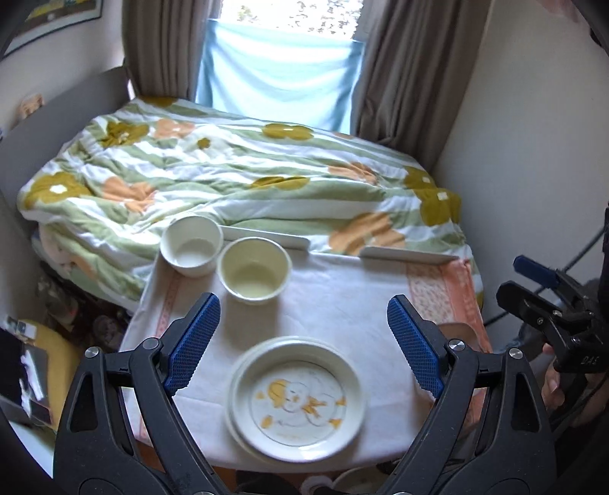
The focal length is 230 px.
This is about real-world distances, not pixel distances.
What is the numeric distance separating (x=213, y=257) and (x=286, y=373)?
0.671 feet

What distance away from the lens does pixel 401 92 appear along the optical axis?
3.409ft

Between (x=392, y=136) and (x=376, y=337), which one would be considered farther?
(x=392, y=136)

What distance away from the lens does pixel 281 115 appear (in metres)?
1.329

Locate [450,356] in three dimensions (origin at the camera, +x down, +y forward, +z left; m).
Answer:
(0.051, 0.073, -0.060)

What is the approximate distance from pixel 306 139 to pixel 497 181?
3.091 ft

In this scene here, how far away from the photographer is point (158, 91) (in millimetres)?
1083

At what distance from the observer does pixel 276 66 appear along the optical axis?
3.717ft

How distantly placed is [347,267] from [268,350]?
23.0 centimetres

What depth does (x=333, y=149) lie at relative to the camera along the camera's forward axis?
3.500 feet

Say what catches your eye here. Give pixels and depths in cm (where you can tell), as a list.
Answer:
- wall (533, 152)
- orange patterned strip (442, 289): 45.3 cm
- flowered quilt (236, 179): 83.4 cm
- white cloth (343, 305): 39.1 cm

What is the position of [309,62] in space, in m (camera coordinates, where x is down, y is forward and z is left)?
(-1.020, 1.125, -0.024)

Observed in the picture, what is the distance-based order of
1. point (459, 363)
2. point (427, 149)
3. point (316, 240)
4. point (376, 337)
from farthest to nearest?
point (427, 149), point (316, 240), point (376, 337), point (459, 363)

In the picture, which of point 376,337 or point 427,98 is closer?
point 376,337

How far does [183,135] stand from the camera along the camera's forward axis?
949 mm

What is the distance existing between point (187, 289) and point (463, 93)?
61.72 inches

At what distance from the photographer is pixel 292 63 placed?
3.693 ft

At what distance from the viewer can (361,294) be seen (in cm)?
41.2
